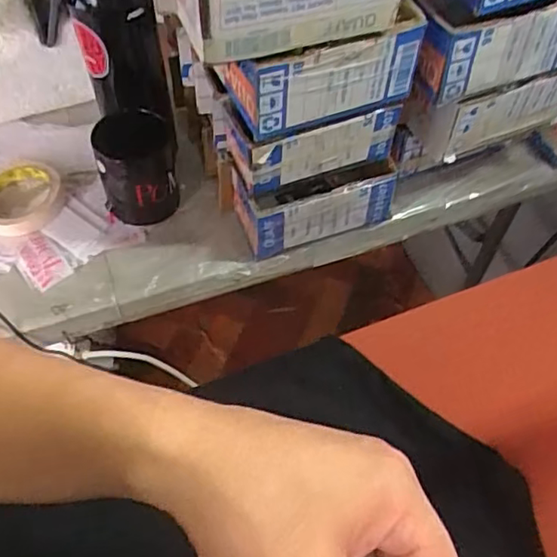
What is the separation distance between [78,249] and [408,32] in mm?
393

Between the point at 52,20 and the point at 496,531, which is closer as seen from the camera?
the point at 496,531

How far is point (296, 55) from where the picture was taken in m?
0.44

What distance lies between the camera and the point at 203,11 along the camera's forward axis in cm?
40.2

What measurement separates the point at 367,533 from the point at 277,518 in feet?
0.11

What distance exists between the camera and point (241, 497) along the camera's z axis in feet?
0.65

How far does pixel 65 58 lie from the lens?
715 mm

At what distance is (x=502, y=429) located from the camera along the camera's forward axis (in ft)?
1.28

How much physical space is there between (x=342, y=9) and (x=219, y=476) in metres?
0.34

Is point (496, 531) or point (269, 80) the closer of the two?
point (496, 531)

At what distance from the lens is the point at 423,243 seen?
1017 mm

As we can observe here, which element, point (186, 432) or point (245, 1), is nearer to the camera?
point (186, 432)

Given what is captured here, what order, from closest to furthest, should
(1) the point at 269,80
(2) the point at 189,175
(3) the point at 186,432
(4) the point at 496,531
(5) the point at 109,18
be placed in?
(3) the point at 186,432 → (4) the point at 496,531 → (1) the point at 269,80 → (5) the point at 109,18 → (2) the point at 189,175

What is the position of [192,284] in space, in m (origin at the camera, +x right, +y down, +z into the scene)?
(-0.091, 0.006, 0.634)

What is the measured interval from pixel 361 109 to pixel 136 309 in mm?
307

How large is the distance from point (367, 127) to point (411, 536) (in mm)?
412

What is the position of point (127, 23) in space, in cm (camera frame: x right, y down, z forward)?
(-14.6, -24.7, 57.8)

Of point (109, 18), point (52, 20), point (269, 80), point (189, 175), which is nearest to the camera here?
point (269, 80)

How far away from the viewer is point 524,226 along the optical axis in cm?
94.0

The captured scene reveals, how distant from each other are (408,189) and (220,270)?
0.777ft

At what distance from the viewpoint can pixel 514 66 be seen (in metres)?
0.53

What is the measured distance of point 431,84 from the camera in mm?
526

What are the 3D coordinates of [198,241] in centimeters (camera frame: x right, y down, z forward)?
(-8.7, -4.0, 65.5)
